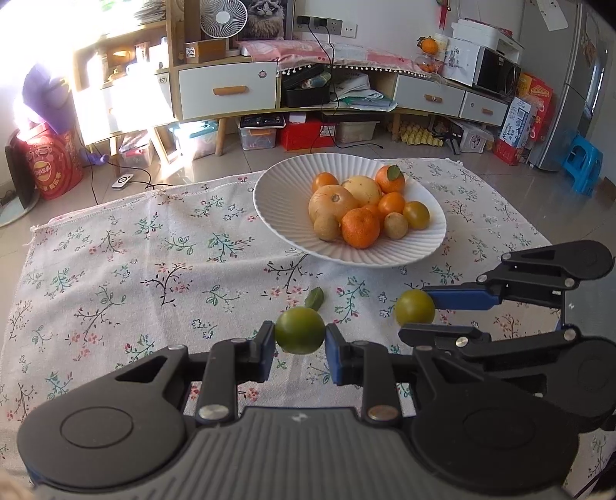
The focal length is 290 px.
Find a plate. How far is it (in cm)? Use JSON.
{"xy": [285, 192], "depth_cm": 31.7}
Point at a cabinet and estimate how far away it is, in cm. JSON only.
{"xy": [228, 90], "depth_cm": 87.5}
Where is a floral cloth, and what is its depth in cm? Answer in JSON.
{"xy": [115, 269], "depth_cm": 25.4}
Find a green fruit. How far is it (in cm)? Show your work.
Position in the image: (299, 329)
Opposite edges: (300, 306), (300, 354)
Apparent size = 354 - 306 = 48 px
Actual size ≈ 2.6 cm
Depth = focal length × actual size / apparent size = 290 × 2.6 / 48 = 15.7 cm
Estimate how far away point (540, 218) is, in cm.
108.6
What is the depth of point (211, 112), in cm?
92.3
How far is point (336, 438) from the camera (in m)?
0.050
